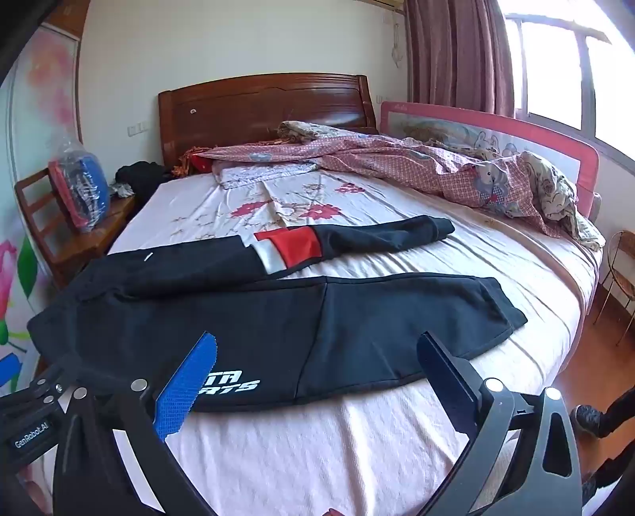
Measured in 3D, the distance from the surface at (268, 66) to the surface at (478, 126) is 1.605 m.
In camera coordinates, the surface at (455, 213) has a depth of 0.606 m.
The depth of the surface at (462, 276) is 0.367 m.
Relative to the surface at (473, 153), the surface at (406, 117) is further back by 0.492 m.
